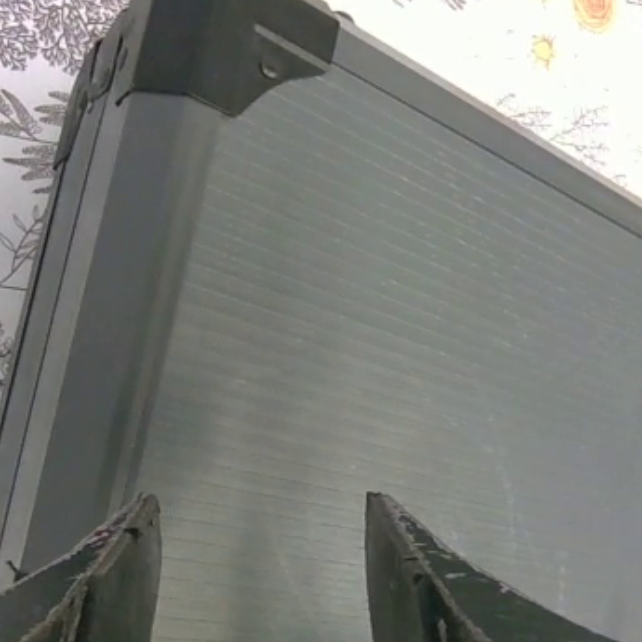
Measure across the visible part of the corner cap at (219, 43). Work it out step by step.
Real size ≈ 6.3 cm
Edges: (103, 43), (334, 43)
Size in the image = 334 − 103 = 231 px
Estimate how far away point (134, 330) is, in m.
0.174
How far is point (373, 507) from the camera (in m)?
0.136
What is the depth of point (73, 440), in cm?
17.2
